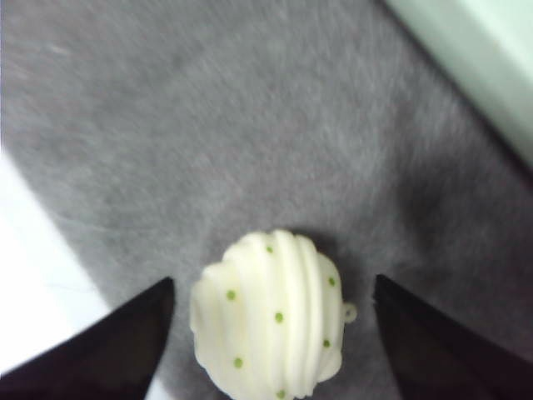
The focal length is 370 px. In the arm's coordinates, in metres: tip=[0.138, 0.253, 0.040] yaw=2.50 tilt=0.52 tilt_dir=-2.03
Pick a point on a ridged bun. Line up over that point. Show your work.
Ridged bun: at (271, 312)
Where the gripper would land: (276, 289)
Error right in the image ≈ 0.000 m
Error up in the image ≈ -0.006 m
Image right, in the arm's axes = (cos(yaw), sin(yaw)) = (cos(2.50), sin(2.50)) = (-0.801, 0.598)
Image up, in the arm's axes = (-sin(yaw), cos(yaw)) = (-0.598, -0.801)
Move = error right · image right + error up · image up = 0.000 · (-0.801, 0.598) + (-0.006) · (-0.598, -0.801) = (0.004, 0.005) m
New position = tip + move = (0.138, 0.253) + (0.004, 0.005) = (0.142, 0.258) m
Length of the move = √(0.004² + 0.005²) = 0.006 m
Lined up to begin with (within 0.02 m)? 0.006 < 0.02, so yes
